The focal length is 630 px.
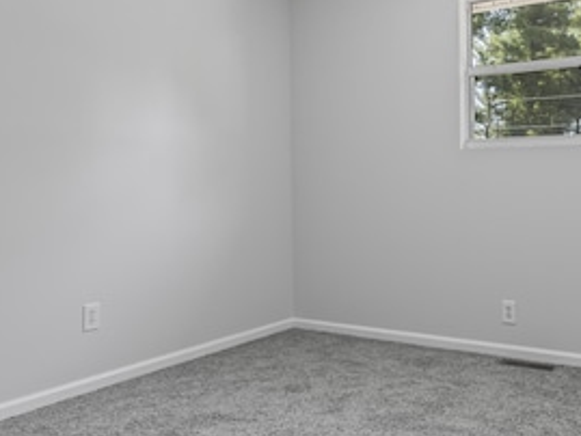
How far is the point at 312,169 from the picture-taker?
4445 millimetres

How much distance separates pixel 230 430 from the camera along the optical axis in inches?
106

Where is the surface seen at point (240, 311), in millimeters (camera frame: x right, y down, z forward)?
(-288, 603, 4221)

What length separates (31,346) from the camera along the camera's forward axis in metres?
3.17

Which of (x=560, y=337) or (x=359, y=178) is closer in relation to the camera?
(x=560, y=337)

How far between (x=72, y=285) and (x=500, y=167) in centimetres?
235

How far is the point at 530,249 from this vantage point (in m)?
3.42

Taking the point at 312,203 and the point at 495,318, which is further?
the point at 312,203

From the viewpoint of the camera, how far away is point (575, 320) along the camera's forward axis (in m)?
3.25

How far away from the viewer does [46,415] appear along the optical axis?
3056 millimetres

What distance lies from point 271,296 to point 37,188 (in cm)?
175

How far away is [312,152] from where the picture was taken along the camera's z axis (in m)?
4.44

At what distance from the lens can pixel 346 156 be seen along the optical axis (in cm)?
424

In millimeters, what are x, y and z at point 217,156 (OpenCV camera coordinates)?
(-426, -390, 4053)

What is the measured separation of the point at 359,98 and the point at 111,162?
1.60 meters

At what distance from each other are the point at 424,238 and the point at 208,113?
5.05 ft

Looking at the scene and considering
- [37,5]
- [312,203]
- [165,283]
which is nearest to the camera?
[37,5]

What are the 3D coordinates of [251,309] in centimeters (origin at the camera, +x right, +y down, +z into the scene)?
(-22, 60, 430)

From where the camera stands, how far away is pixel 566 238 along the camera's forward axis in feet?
10.7

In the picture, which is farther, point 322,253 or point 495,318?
point 322,253

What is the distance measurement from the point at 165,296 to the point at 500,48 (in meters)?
2.44

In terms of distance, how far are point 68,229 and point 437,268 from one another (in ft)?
6.73

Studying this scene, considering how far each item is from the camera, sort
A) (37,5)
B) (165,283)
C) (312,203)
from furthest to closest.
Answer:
(312,203) → (165,283) → (37,5)
